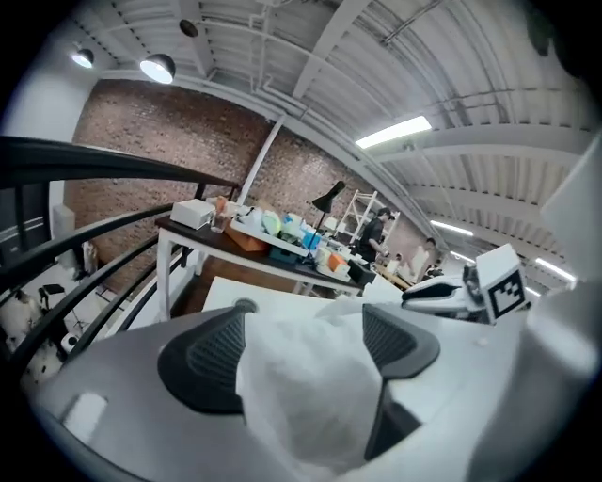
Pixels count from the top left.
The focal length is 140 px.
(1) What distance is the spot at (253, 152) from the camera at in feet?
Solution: 7.5
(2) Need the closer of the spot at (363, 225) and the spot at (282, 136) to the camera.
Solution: spot at (282, 136)
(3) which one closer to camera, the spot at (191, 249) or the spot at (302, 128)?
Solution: spot at (191, 249)
